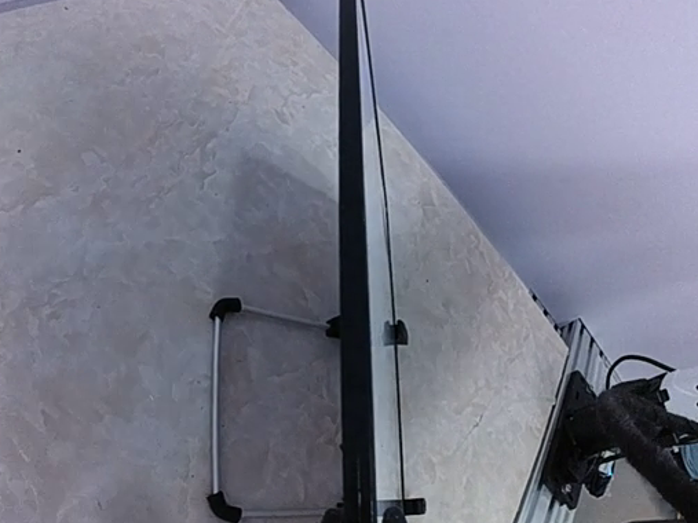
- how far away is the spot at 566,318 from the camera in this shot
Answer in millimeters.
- about 709 millimeters
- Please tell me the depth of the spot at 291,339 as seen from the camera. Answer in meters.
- about 0.373 meters
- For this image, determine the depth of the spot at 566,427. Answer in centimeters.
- about 53.2 centimeters
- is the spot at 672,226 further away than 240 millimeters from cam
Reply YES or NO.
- YES
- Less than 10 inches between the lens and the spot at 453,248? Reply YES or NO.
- NO
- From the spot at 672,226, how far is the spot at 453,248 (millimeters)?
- about 317 millimeters
